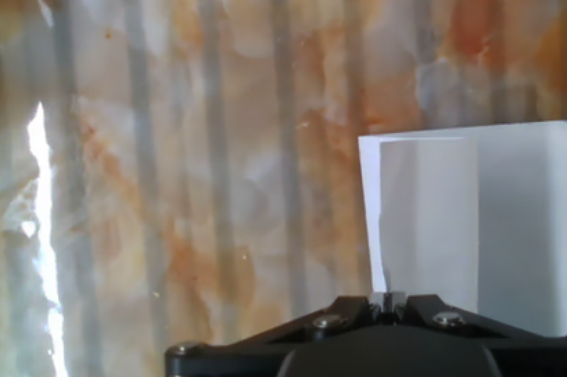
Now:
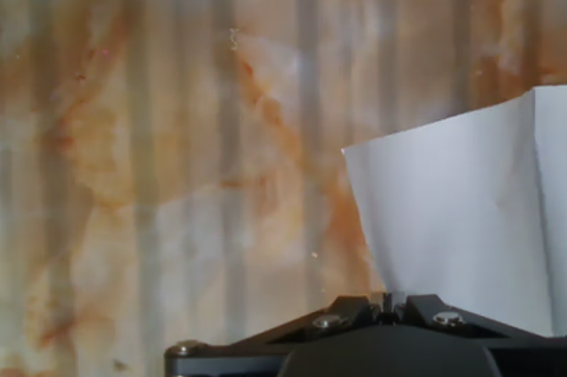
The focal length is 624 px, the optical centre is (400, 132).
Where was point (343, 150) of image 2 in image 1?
[178, 198]
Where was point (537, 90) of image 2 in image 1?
[364, 139]
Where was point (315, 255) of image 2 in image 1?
[157, 295]
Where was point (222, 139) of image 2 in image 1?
[71, 190]
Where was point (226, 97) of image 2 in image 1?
[73, 153]
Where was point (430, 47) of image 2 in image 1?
[255, 103]
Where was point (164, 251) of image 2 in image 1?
[27, 286]
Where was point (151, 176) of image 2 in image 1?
[14, 222]
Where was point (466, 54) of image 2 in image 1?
[291, 108]
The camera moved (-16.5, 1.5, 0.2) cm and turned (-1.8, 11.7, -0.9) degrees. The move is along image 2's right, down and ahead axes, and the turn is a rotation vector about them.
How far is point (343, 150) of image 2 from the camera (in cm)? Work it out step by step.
Same point in image 1: (178, 198)
Lens distortion: small
With the camera's turn undone = (178, 198) rotated by (1.8, -11.7, 0.9) degrees = (21, 179)
Shift in x = 21 - 343 = -322 px
Pixels from centre = 21 - 400 = -379 px
Depth = (focal length · move right - pixels from centre · move ahead) / shift = (624 · (-16.5) - (-379) · 0.2) / (-322) = (-10296 - (-75.8)) / (-322) = -10220.2 / (-322) = 31.7 cm
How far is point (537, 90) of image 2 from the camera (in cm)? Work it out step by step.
Same point in image 1: (364, 139)
Lens distortion: small
With the camera's turn undone = (364, 139) rotated by (1.8, -11.7, 0.9) degrees = (233, 118)
Shift in x = 233 - 537 = -304 px
Pixels from centre = 233 - 400 = -167 px
Depth = (focal length · move right - pixels from centre · move ahead) / shift = (624 · (-16.5) - (-167) · 0.2) / (-304) = (-10296 - (-33.4)) / (-304) = -10262.6 / (-304) = 33.8 cm
